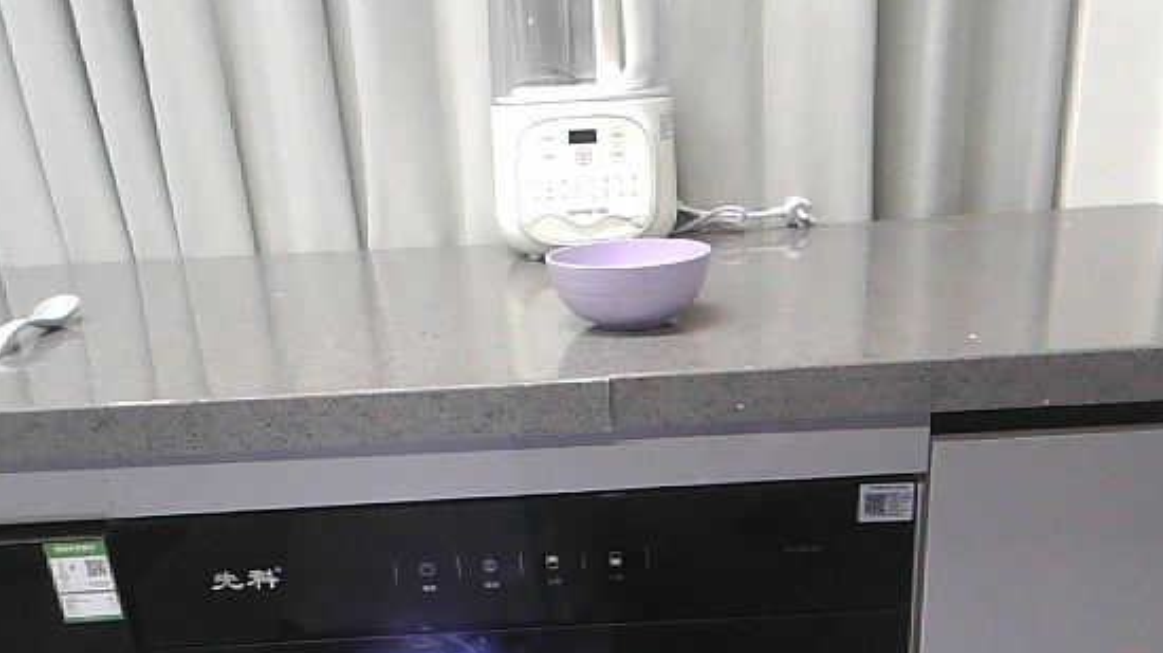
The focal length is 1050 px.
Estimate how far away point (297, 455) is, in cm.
75.1
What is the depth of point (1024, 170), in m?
1.307
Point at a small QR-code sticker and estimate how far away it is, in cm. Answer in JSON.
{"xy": [884, 504], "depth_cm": 76.8}
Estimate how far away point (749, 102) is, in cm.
127.7
